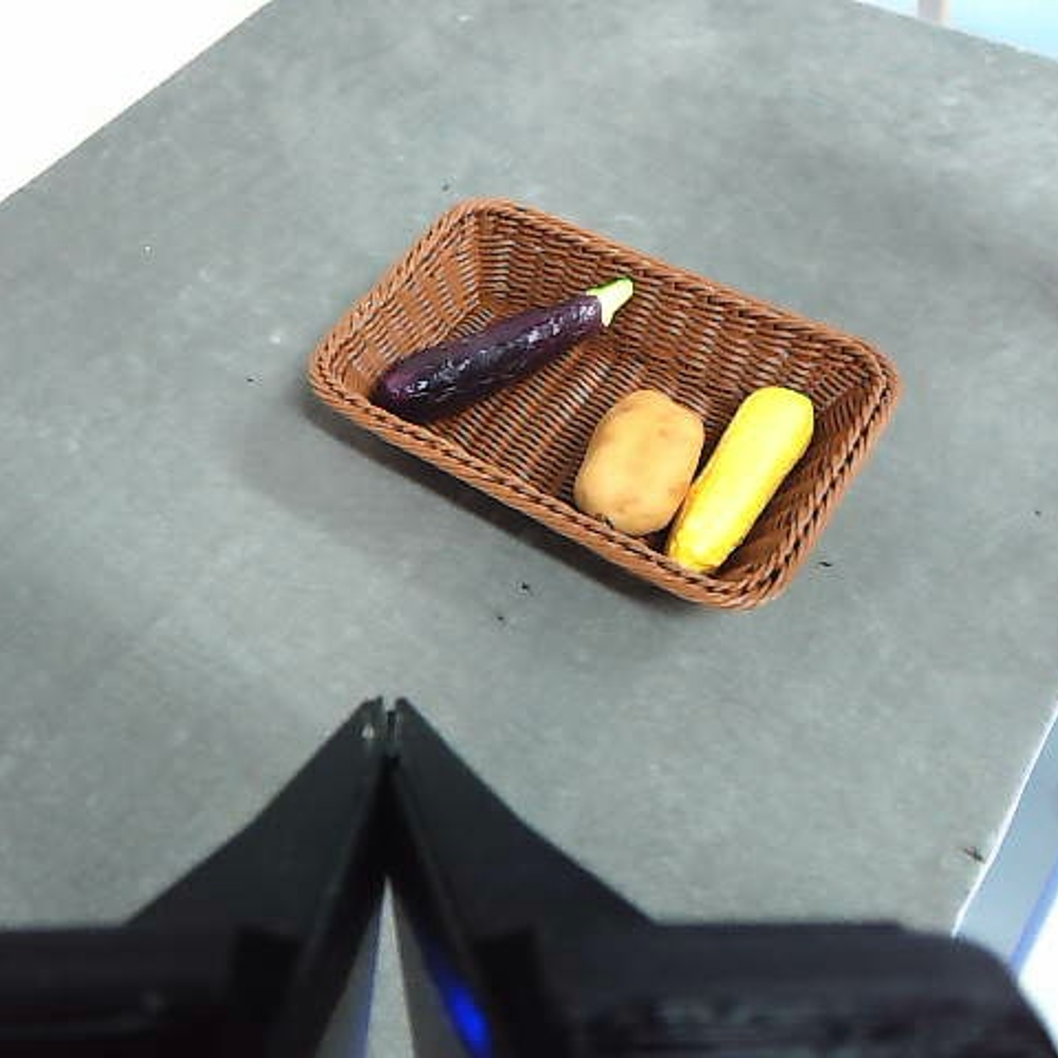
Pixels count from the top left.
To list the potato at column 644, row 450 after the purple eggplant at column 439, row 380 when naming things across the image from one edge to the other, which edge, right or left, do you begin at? left
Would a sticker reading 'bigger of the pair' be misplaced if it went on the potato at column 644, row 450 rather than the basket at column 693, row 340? yes
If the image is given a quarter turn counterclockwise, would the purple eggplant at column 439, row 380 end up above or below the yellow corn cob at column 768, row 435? below
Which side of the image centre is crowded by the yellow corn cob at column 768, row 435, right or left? right
